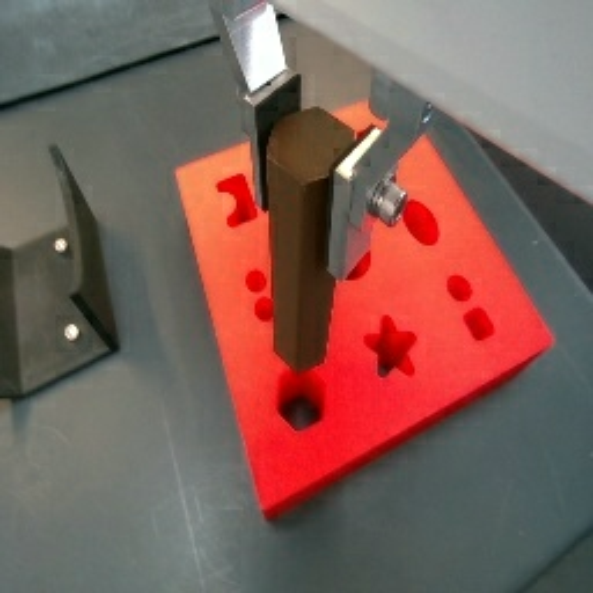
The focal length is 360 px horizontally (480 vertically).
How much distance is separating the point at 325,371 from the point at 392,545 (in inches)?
4.12

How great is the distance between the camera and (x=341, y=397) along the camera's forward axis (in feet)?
0.798

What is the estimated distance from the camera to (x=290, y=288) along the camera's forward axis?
0.500ft

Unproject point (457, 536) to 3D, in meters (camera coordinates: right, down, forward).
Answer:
(0.120, 0.129, 0.256)

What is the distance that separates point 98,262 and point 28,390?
94 millimetres

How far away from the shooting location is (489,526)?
259 mm

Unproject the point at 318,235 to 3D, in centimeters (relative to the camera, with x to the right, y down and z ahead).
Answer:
(1.1, -1.7, 13.3)

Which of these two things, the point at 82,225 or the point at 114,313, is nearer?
the point at 82,225

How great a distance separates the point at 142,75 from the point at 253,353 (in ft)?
1.127

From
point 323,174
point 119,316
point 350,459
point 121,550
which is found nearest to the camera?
point 323,174

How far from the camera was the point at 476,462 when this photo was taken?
276 mm

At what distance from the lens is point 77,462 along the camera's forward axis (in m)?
0.271

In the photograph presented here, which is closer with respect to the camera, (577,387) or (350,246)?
(350,246)

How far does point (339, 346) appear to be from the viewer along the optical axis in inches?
10.13

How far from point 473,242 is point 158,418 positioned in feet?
0.903

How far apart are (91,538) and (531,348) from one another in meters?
0.330

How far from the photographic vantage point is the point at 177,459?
0.273m

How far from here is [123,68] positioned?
451 millimetres

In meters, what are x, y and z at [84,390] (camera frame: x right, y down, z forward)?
(-0.168, 0.058, 0.293)

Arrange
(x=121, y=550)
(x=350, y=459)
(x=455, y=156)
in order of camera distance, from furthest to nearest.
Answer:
(x=455, y=156) → (x=121, y=550) → (x=350, y=459)

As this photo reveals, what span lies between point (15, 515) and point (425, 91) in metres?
0.326

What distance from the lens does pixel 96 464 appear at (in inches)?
10.66

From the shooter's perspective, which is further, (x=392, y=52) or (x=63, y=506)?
(x=63, y=506)
